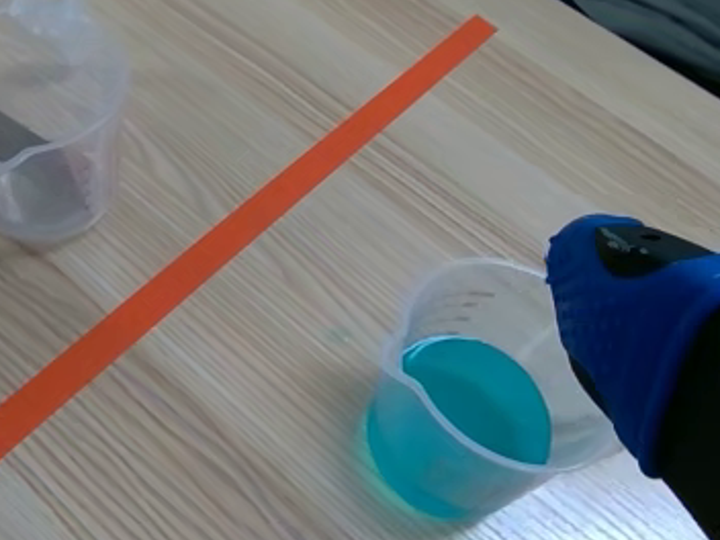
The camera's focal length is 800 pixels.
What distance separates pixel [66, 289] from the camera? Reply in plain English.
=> From the lens, pixel [66, 289] is about 15.2 inches away.
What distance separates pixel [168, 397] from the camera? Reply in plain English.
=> From the lens, pixel [168, 397] is about 14.6 inches away.
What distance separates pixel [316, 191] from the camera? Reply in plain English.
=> From the lens, pixel [316, 191] is about 17.6 inches away.
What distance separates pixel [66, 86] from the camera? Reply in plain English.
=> From the lens, pixel [66, 86] is about 16.0 inches away.
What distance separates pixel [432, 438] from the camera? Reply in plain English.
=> From the lens, pixel [432, 438] is about 12.4 inches away.
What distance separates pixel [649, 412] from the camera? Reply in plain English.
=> From the lens, pixel [649, 412] is about 3.8 inches away.
